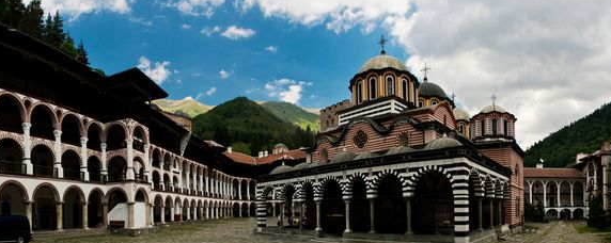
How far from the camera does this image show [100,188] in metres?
33.8

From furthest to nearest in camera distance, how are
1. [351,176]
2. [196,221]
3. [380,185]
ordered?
[196,221], [380,185], [351,176]

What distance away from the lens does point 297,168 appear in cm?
3004

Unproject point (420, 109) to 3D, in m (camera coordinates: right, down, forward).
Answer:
(6.97, -0.75, 31.02)

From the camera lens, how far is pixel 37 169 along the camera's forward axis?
3146 cm

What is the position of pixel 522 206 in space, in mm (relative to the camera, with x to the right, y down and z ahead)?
(17634, 6892, 41633)

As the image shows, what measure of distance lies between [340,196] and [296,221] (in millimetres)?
10968

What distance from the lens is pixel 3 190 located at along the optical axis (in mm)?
29802

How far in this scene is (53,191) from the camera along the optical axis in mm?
29907

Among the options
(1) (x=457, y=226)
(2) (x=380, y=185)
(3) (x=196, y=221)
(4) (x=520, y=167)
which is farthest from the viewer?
(3) (x=196, y=221)

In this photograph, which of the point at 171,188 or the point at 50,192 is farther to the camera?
the point at 171,188

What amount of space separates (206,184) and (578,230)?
1445 inches

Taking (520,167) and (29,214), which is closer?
(29,214)

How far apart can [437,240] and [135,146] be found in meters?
23.9

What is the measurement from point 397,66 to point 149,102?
64.2 feet

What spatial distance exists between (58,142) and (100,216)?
9177mm

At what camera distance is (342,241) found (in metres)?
24.4

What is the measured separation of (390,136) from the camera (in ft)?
98.7

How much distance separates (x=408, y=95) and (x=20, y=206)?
87.2 ft

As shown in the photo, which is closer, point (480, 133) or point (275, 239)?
point (275, 239)

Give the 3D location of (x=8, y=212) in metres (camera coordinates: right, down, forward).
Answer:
(-18.10, 5.55, 30.41)

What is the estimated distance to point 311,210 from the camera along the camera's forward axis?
111ft

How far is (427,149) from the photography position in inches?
893
